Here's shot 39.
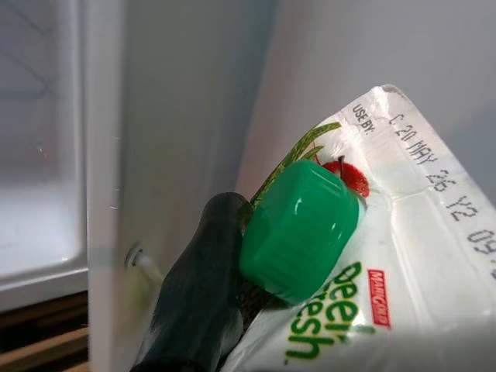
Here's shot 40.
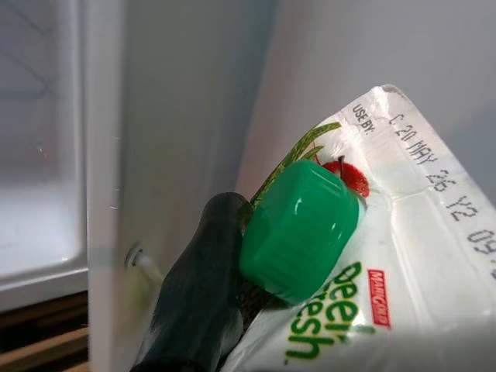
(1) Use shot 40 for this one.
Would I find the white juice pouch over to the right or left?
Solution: Right
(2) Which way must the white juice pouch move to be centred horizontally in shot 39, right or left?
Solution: Left
